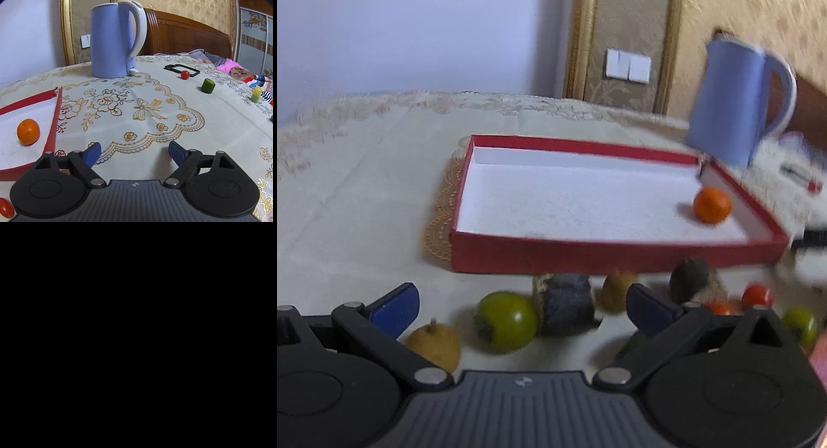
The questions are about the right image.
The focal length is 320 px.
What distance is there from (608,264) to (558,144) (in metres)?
0.19

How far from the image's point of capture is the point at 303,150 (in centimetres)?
33.8

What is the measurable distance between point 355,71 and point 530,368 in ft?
3.35

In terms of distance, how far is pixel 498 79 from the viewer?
0.93 metres

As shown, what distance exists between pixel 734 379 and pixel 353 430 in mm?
77

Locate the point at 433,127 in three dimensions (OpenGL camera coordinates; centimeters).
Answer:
(-18.6, 15.2, -45.4)

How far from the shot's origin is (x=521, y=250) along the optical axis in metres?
0.20

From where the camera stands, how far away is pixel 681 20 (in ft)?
3.02

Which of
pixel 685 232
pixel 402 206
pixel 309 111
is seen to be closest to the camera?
pixel 402 206

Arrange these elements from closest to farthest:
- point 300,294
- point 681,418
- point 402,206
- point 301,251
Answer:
1. point 681,418
2. point 300,294
3. point 301,251
4. point 402,206

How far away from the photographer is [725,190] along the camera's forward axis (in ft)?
1.19

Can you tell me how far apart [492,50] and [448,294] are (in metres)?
0.91

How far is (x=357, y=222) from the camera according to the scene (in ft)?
0.78

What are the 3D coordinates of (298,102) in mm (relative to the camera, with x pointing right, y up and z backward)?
(-840, 400, -736)

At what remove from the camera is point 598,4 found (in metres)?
0.80

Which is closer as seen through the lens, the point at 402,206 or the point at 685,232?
the point at 402,206

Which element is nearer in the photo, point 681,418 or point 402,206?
point 681,418

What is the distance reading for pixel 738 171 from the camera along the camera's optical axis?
1.641 ft

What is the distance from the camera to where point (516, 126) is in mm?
493

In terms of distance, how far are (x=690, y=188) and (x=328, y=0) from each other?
1101 mm

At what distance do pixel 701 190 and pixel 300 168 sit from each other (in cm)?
47.9

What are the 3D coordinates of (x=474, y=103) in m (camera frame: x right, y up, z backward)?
(-0.156, 0.244, -0.594)

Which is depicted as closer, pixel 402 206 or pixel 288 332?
pixel 288 332
